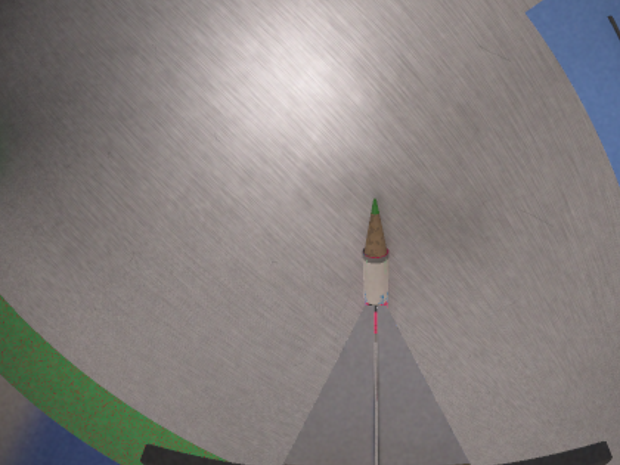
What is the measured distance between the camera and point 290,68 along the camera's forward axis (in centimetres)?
15.3

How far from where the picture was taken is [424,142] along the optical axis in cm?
16.0

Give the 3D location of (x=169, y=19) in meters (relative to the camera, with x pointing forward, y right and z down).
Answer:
(0.147, -0.083, -0.118)

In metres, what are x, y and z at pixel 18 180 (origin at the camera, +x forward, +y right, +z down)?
(0.211, -0.263, -0.053)

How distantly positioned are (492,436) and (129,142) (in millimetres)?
456

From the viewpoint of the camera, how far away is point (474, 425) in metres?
0.280

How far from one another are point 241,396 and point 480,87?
32.2 cm

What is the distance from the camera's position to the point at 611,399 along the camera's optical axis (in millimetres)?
243

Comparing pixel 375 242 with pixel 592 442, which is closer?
pixel 375 242

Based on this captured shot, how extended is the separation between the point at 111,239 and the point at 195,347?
0.116 m

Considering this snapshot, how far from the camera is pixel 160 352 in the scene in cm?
27.8

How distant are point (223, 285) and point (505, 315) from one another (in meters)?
0.207

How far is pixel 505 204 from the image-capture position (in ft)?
0.547

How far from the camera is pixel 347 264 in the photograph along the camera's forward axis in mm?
203

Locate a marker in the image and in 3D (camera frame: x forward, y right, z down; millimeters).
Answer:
(375, 263), at (181, 37, 17)

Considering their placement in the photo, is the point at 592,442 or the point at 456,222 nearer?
the point at 456,222

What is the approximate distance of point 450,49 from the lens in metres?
0.135
